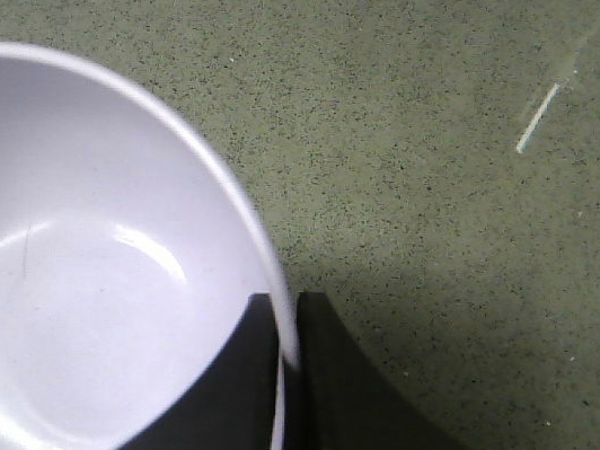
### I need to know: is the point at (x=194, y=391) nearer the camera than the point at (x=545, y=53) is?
Yes.

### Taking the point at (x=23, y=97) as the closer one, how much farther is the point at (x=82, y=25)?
Around 36.9 cm.

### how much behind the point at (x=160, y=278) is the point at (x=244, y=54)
Around 32.9 cm.

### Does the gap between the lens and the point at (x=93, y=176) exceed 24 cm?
No.

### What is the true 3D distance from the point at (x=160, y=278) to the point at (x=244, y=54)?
Around 36.9 cm.

